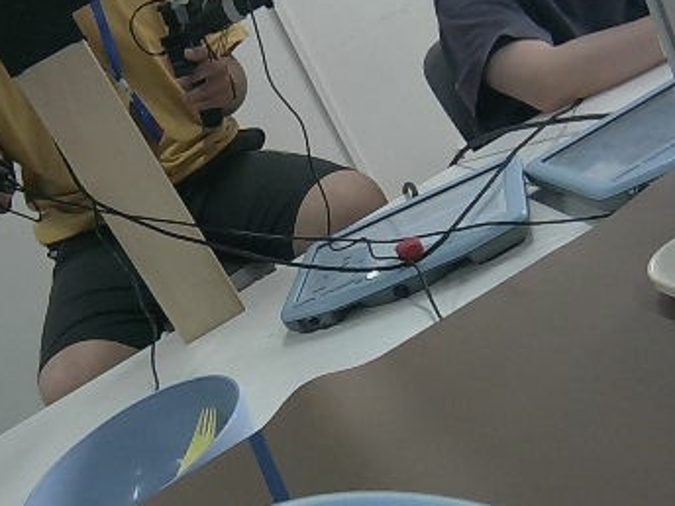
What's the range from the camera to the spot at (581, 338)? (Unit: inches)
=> 20.1 inches
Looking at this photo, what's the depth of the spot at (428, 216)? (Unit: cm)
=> 106.4 centimeters
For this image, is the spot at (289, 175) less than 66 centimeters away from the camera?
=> No
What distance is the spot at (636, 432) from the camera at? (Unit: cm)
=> 41.4 centimeters
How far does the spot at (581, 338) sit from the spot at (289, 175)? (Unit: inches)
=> 37.7 inches
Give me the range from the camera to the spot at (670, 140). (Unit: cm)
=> 91.7 centimeters
